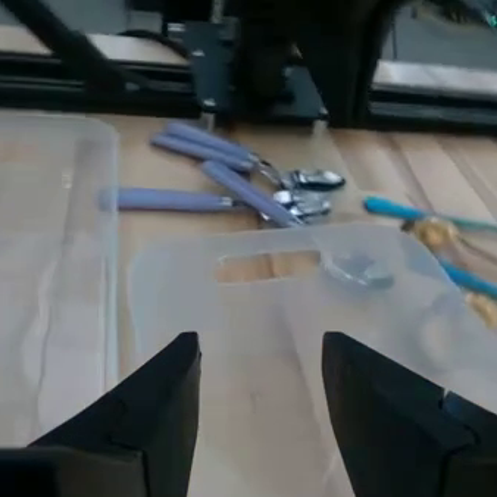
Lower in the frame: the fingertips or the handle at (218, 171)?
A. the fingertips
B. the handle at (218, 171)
A. the fingertips
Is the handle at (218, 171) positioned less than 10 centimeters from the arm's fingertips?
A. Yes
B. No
B. No
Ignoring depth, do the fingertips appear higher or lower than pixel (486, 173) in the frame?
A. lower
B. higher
A. lower
